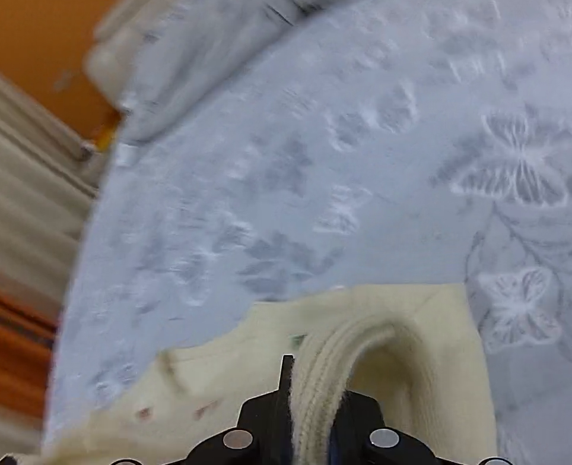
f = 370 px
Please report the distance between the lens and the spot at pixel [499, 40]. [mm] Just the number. 402
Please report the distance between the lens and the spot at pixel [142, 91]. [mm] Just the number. 1153
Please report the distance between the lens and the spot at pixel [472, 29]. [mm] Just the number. 453
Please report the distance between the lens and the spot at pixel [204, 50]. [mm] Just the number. 1008
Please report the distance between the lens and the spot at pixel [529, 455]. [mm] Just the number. 163
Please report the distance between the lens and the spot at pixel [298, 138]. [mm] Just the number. 538
